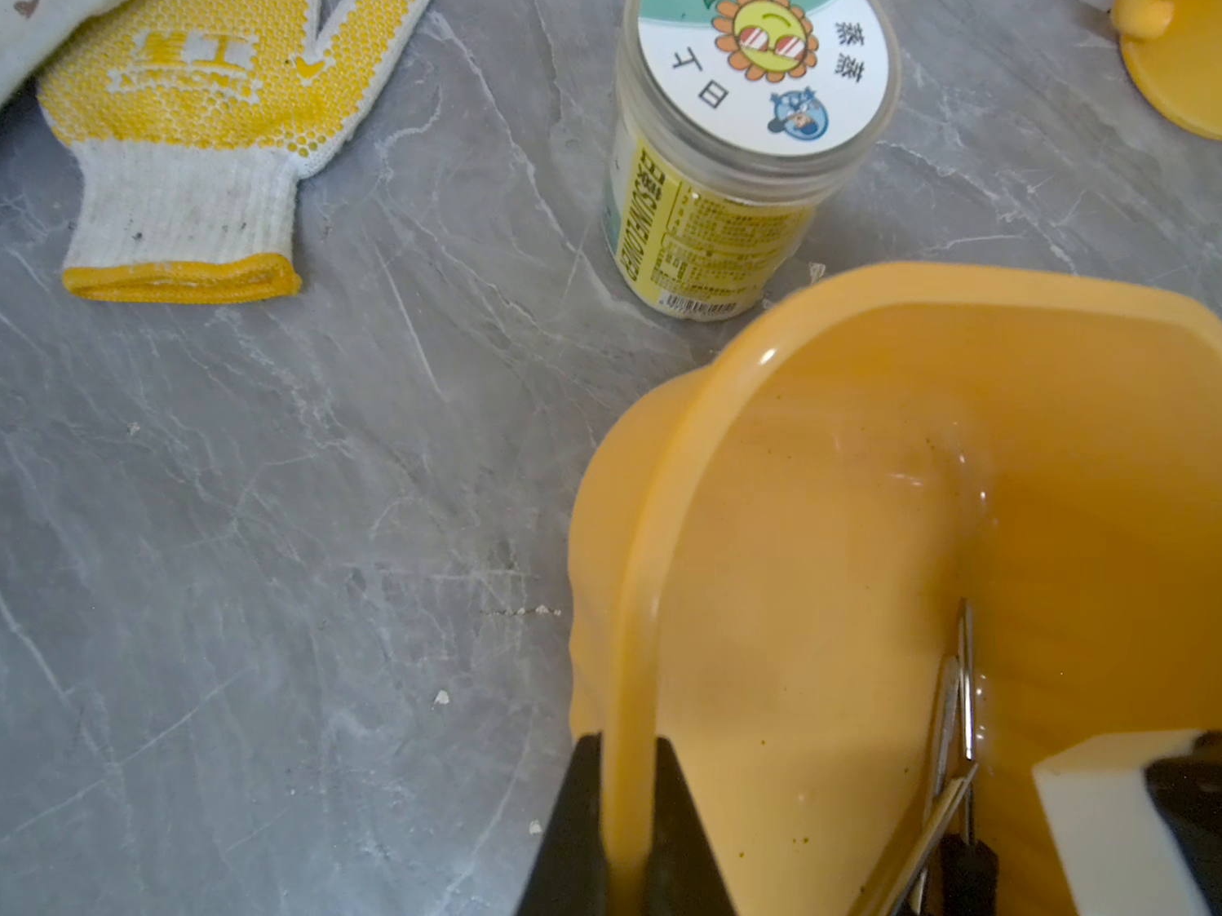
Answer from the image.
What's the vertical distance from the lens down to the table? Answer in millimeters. 197 mm.
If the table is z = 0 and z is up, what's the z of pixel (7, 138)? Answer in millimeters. 0 mm.
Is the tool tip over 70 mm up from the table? Yes.
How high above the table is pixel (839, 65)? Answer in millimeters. 83 mm.
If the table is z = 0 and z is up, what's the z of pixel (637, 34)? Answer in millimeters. 82 mm.
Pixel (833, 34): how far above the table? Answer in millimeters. 83 mm.
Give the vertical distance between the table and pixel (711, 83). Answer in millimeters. 82 mm.
